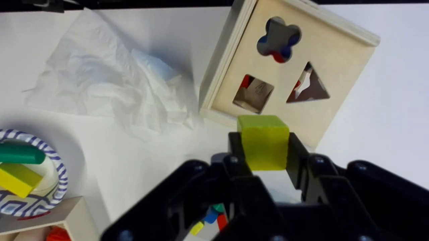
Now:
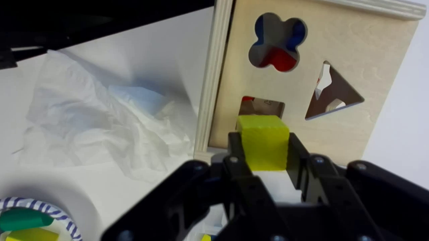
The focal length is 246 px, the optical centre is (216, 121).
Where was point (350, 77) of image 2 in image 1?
[323, 77]
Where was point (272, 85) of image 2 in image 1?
[268, 70]
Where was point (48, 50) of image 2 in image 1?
[84, 7]
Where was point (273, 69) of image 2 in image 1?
[272, 59]
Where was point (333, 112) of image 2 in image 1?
[307, 102]
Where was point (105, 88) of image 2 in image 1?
[127, 51]
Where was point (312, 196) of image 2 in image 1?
on the gripper
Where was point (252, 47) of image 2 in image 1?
[260, 39]
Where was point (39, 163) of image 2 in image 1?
[45, 105]
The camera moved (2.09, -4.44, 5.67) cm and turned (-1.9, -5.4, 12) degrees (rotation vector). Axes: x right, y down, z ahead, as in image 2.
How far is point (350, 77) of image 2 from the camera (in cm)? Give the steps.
Same point in image 1: (323, 77)
Lens distortion: small
Without the rotation = (323, 77) rotated by (1.9, 5.4, -12) degrees = (339, 41)
Shift in y = 41 - 77 = -36 px
Pixels from centre = 41 - 121 = -80 px
Depth = (focal length * move down - pixels from centre * move ahead) / shift = (246 * (-4.44) - (-80) * 5.67) / (-36) = (-1092.24 - (-453.6)) / (-36) = -638.64 / (-36) = 17.7 cm
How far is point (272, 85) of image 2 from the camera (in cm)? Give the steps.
Same point in image 1: (268, 70)
Lens distortion: small
Without the rotation = (268, 70) rotated by (1.9, 5.4, -12) degrees = (280, 48)
Shift in y = 48 - 85 = -37 px
Pixels from centre = 48 - 121 = -73 px
Depth = (focal length * move down - pixels from centre * move ahead) / shift = (246 * (-4.44) - (-73) * 5.67) / (-37) = (-1092.24 - (-413.91)) / (-37) = -678.33 / (-37) = 18.3 cm
